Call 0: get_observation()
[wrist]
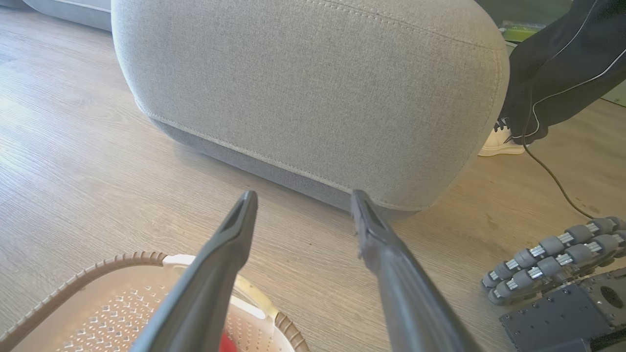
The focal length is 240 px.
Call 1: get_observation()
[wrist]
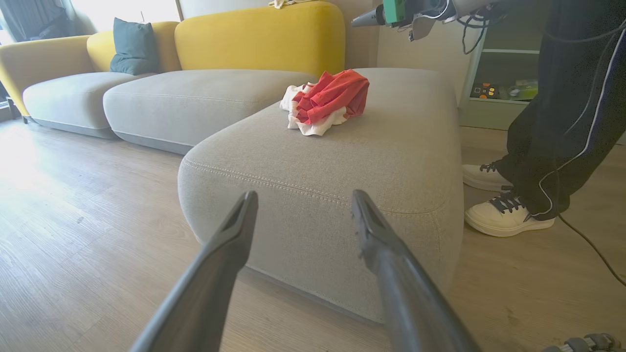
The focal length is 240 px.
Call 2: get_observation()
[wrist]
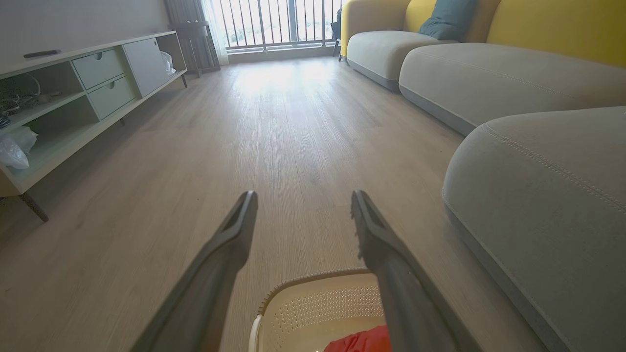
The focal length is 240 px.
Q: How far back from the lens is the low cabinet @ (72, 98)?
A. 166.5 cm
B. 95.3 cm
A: B.
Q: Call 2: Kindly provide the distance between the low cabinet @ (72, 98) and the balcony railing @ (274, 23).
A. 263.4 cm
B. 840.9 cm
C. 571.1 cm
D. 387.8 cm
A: A.
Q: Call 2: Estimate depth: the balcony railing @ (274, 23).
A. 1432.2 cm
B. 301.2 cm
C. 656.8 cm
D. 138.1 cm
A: B.
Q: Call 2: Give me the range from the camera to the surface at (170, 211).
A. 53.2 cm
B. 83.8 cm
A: B.
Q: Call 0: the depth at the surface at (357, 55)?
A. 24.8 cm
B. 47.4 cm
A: A.
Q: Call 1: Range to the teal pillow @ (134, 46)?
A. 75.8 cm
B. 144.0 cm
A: B.
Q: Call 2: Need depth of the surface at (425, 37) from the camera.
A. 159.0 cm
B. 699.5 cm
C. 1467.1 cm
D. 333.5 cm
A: A.
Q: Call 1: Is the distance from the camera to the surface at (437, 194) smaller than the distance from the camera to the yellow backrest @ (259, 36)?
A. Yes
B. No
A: A.
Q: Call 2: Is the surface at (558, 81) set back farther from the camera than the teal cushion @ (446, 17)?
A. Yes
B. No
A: B.
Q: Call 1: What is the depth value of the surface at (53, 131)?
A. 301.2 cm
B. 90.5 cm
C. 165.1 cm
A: C.
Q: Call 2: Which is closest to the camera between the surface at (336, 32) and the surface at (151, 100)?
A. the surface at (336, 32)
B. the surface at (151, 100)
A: B.
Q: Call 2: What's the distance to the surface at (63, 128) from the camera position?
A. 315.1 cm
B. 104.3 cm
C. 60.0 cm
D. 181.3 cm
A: B.
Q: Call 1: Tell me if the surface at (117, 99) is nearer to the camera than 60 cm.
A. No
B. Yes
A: A.
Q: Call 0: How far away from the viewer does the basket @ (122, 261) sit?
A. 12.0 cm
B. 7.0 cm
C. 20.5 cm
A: C.
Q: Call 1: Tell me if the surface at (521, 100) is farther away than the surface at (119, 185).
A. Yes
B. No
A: A.
